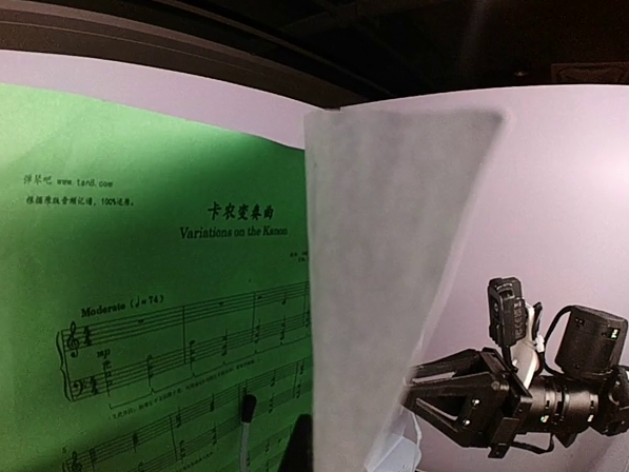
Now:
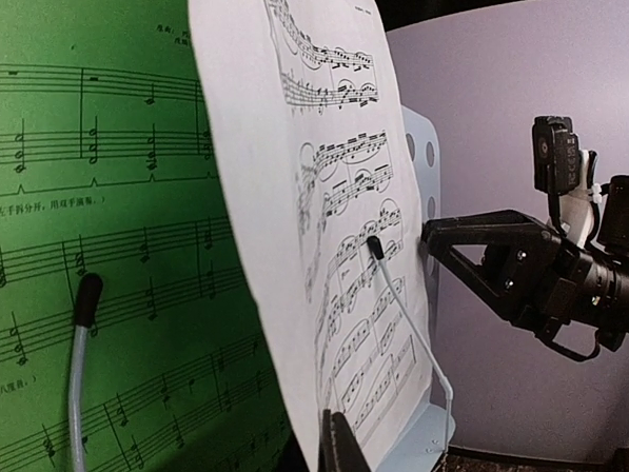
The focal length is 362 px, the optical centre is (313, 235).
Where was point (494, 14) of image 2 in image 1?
[514, 94]
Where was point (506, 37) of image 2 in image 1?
[521, 117]
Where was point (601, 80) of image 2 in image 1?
[601, 168]
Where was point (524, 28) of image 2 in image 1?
[539, 112]
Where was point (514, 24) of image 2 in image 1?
[531, 106]
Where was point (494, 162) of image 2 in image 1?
[495, 231]
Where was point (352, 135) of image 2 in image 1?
hidden
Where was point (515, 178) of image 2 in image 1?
[512, 247]
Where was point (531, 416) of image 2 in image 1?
hidden
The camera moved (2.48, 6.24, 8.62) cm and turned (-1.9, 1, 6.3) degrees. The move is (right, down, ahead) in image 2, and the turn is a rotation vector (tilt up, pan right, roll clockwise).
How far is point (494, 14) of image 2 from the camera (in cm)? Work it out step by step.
Same point in image 1: (514, 94)
Lens distortion: too large to triangulate
Estimated depth ~ 52.8 cm
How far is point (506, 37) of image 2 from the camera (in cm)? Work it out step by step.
Same point in image 1: (521, 117)
Lens distortion: too large to triangulate
Estimated depth ~ 53.0 cm
